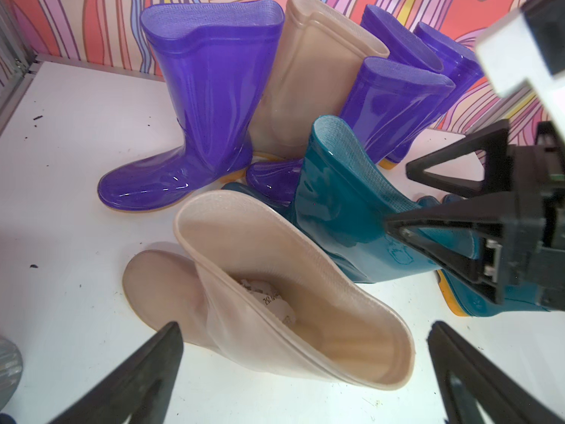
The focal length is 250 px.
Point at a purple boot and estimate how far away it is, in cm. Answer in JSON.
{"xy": [213, 42], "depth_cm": 25.4}
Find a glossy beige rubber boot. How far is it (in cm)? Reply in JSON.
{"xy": [346, 341], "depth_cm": 21.3}
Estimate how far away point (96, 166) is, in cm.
41.4
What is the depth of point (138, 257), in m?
0.333
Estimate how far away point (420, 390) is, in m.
0.403
